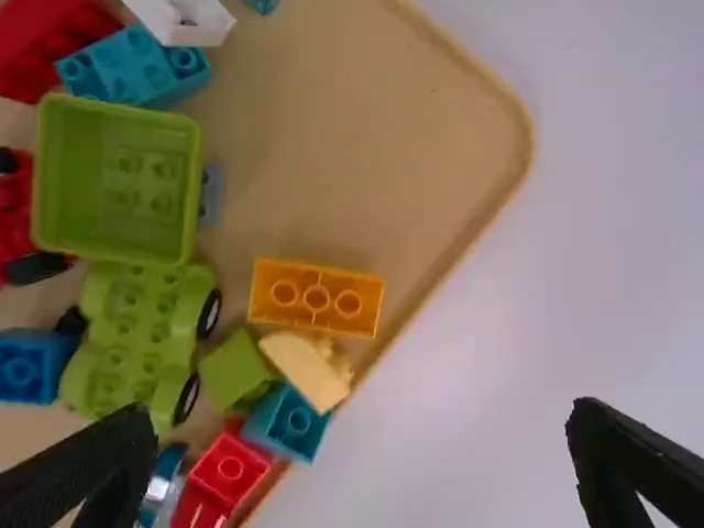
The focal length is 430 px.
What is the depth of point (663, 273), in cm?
24.7
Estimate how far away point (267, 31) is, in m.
0.217
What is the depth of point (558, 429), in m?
0.260
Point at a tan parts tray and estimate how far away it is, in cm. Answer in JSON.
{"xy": [440, 65], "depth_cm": 22.2}
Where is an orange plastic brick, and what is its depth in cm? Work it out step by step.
Pixel: (317, 298)
Edge pixels: (252, 288), (380, 307)
Span in the image = sqrt((380 - 252)^2 + (307 - 288)^2) = 129 px
Physical span: about 6.5 cm
Depth = focal length * physical span / span in the image = 430 * 6.5 / 129 = 21.7 cm
